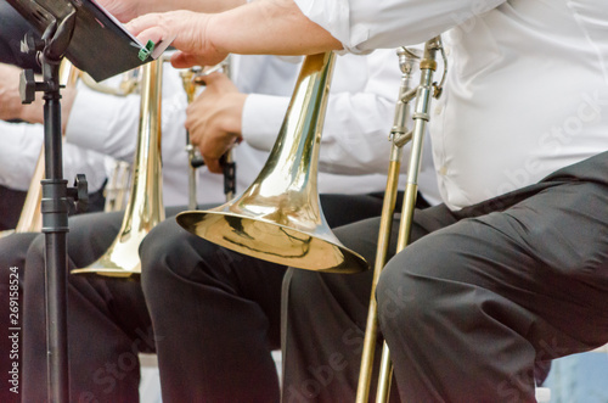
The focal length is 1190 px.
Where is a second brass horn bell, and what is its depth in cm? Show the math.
Pixel: (285, 191)
Opposite edges: (268, 259), (321, 55)
Apparent size = √((321 - 268)² + (259 - 55)²) = 211 px
True size ≈ 23.0 cm
Depth = focal length · true size / apparent size = 1190 · 23.0 / 211 = 129.7 cm
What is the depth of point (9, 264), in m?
1.61
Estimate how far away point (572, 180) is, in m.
1.14
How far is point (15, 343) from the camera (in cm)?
165.5
